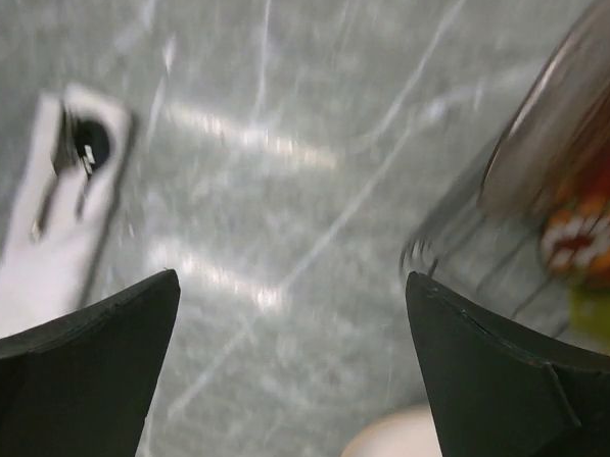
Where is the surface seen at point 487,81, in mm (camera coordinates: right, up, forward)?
(136, 110, 299)

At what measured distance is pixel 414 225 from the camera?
31.5 centimetres

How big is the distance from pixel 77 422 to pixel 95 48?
38.5 cm

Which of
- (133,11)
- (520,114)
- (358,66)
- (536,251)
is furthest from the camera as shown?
(133,11)

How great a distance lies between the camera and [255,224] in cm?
34.4

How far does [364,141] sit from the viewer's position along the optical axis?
0.321 meters

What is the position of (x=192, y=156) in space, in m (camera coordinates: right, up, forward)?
(-0.099, 0.064, 0.355)

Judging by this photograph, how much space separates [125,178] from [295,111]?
17.1 cm

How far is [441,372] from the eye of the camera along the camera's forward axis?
0.366 feet

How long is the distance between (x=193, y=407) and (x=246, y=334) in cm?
9.0

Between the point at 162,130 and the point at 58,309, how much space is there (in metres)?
0.193

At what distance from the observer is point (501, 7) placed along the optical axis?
0.968 ft

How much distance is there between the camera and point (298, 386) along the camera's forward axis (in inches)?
13.45

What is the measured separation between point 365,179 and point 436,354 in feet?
0.723

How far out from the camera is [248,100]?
13.44 inches

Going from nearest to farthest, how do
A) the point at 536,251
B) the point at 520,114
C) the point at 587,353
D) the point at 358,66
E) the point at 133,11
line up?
the point at 587,353 → the point at 520,114 → the point at 536,251 → the point at 358,66 → the point at 133,11

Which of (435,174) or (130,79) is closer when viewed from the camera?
(435,174)

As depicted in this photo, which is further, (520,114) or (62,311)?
(62,311)

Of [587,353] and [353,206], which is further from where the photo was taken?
[353,206]

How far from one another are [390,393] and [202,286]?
0.184 metres

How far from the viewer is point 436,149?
30.9 cm

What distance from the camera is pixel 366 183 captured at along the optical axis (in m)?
0.322

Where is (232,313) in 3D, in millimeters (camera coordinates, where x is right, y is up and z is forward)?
(-64, -75, 353)
